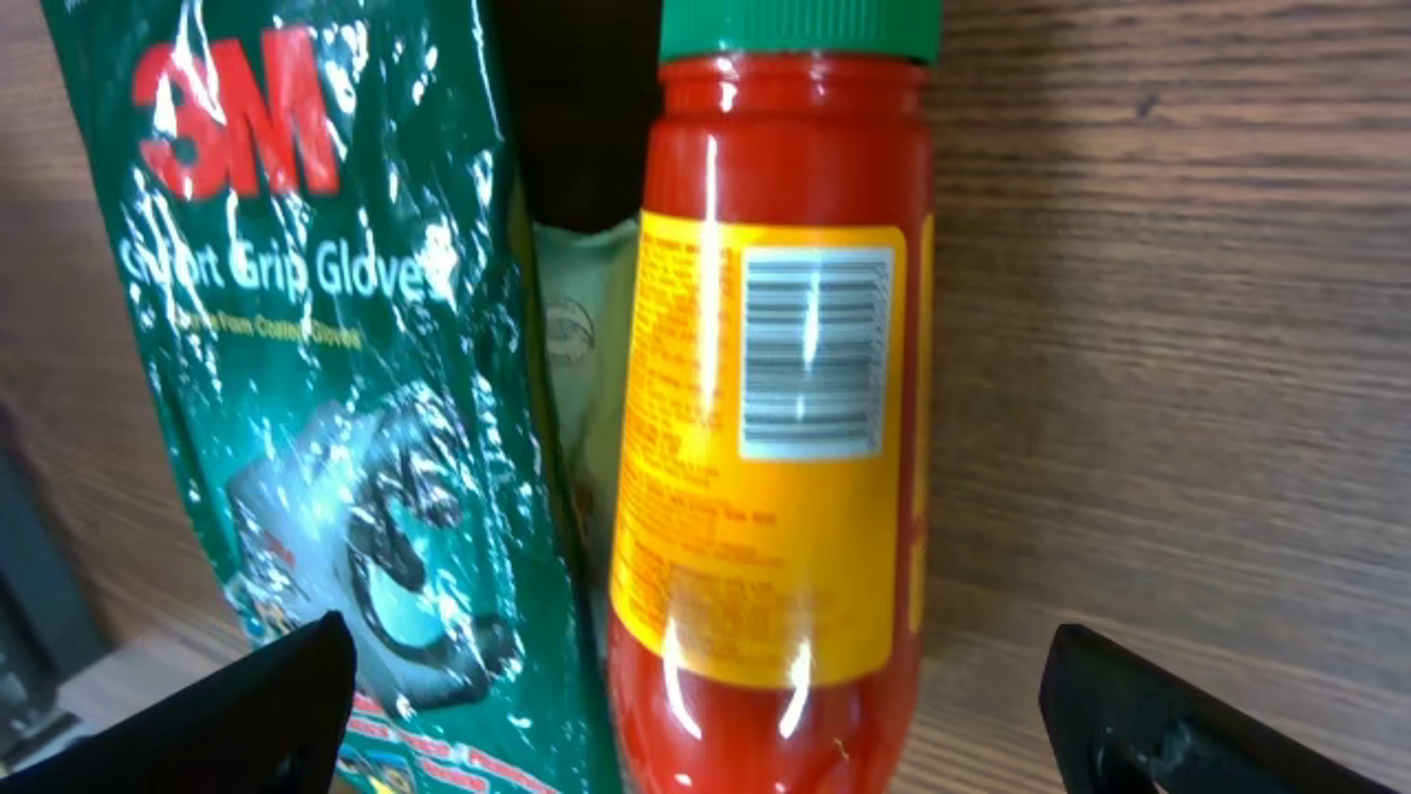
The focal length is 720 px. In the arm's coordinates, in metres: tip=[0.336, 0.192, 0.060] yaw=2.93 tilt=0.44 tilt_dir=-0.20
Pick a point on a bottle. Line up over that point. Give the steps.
Bottle: at (772, 492)
Going straight down, the gripper lands at: (747, 579)
Gap right in the image ≈ 0.002 m
Gap up in the image ≈ 0.014 m
Image right, in the arm's axes = (cos(yaw), sin(yaw)) = (cos(2.93), sin(2.93)) = (-0.978, 0.210)
Image up, in the arm's axes = (-sin(yaw), cos(yaw)) = (-0.210, -0.978)
Move = gap right * image right + gap up * image up = 0.002 * (-0.978, 0.210) + 0.014 * (-0.210, -0.978) = (-0.005, -0.013) m
Goal = tip + move = (0.336, 0.192) + (-0.005, -0.013) = (0.331, 0.179) m
Distance to move = sqrt((-0.005)^2 + (-0.013)^2) = 0.014 m
Lined up to begin with (within 0.02 m)? 0.014 < 0.02, so yes
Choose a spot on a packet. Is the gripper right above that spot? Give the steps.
Packet: at (292, 120)
Going straight down, the gripper lands at: (747, 579)
Gap right in the image ≈ -0.101 m
Gap up in the image ≈ 0.062 m
Image right, in the arm's axes = (cos(yaw), sin(yaw)) = (cos(2.93), sin(2.93)) = (-0.978, 0.210)
Image up, in the arm's axes = (-sin(yaw), cos(yaw)) = (-0.210, -0.978)
Move = gap right * image right + gap up * image up = -0.101 * (-0.978, 0.210) + 0.062 * (-0.210, -0.978) = (0.086, -0.082) m
Goal = tip + move = (0.336, 0.192) + (0.086, -0.082) = (0.422, 0.110) m
Distance to move = sqrt(0.086^2 + (-0.082)^2) = 0.119 m
Lined up (within 0.02 m)? 0.119 >= 0.02, so no
